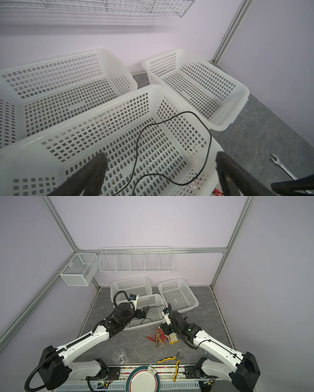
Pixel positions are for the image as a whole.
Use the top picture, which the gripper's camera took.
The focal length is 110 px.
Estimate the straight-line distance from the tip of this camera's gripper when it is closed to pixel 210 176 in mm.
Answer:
177

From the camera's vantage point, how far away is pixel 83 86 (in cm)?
43.1

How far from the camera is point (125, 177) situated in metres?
0.269

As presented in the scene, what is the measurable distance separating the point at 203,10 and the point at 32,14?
601mm

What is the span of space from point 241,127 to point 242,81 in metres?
0.346

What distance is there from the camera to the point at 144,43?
0.492 meters

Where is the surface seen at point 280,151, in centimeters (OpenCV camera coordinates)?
(42.3, 17.8, 38.3)

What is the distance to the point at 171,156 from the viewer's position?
0.319 m

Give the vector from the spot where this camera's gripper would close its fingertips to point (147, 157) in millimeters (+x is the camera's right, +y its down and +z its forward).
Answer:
(-32, 106, 207)

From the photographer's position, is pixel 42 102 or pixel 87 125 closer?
pixel 87 125

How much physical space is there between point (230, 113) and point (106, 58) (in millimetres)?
471

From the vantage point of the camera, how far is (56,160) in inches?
9.71

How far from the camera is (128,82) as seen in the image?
357 mm

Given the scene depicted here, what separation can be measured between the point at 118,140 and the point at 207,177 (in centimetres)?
24.1

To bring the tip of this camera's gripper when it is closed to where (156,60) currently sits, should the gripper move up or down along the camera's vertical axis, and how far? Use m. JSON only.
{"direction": "up", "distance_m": 0.194}

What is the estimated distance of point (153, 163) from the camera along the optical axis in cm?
29.5

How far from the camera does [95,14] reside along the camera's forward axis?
0.360m

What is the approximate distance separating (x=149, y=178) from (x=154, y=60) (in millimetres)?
378

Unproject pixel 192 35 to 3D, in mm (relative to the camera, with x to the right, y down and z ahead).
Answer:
(170, -293, 570)

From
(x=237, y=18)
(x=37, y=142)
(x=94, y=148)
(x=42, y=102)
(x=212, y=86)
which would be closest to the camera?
(x=37, y=142)

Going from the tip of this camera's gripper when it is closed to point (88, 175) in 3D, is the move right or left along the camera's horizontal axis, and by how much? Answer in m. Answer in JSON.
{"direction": "left", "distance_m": 0.046}

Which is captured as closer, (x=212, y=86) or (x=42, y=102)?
(x=42, y=102)

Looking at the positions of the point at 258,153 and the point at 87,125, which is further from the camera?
the point at 258,153

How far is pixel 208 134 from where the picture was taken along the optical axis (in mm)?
264

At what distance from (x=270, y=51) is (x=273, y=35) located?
0.211ft

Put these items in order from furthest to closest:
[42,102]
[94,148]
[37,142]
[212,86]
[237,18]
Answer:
[237,18], [212,86], [42,102], [94,148], [37,142]

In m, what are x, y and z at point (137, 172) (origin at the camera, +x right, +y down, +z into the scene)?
(-0.054, 0.181, 0.280)
